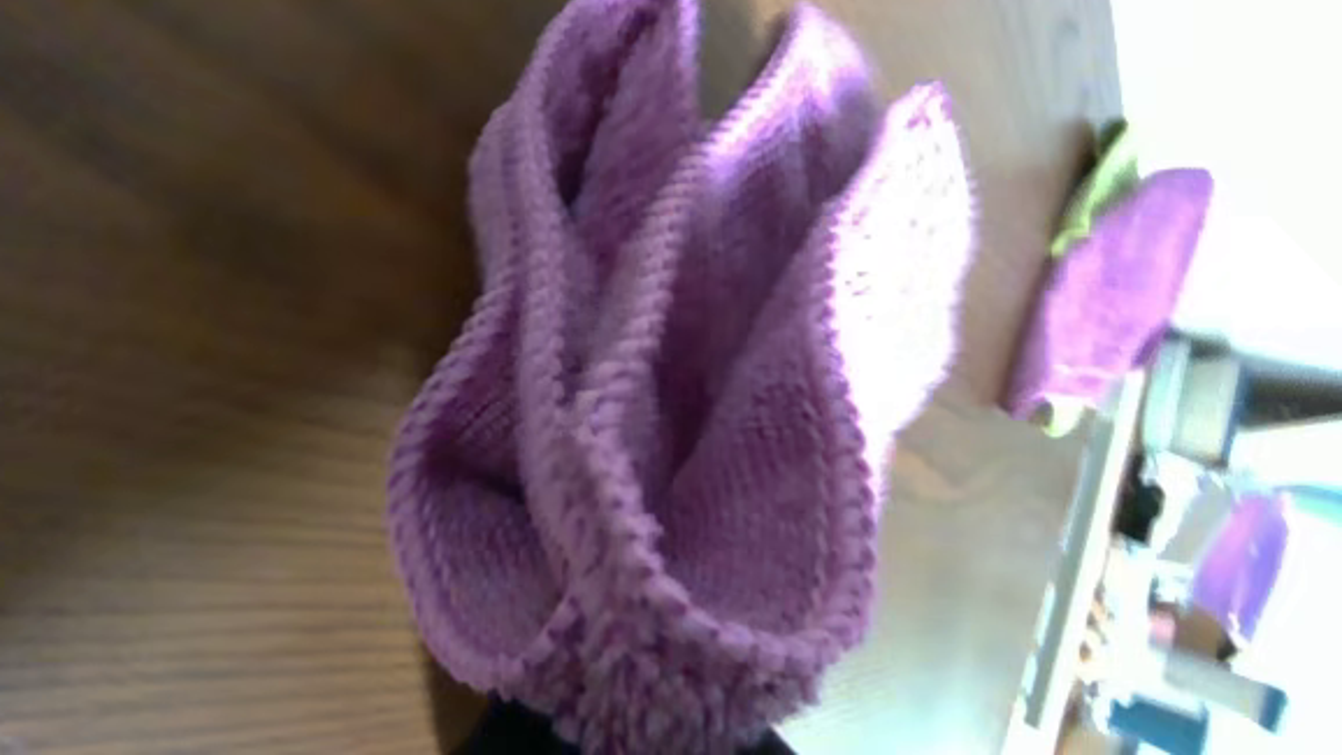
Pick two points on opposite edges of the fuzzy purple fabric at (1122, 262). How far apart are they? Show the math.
Real span ≈ 16.0 cm
Edges: (1068, 395), (1159, 173)
Span in the image = √((1159 − 1068)² + (395 − 173)²) = 240 px
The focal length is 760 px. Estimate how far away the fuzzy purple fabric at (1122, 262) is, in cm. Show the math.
Distance from the camera = focal length × real span ÷ span in the image = 760 × 16.0 ÷ 240 = 50.7 cm
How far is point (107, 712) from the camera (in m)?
0.100
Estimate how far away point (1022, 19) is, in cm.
34.5
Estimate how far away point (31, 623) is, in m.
0.091
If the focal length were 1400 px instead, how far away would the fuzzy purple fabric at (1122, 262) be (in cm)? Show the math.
Distance from the camera = focal length × real span ÷ span in the image = 1400 × 16.0 ÷ 240 = 93.3 cm
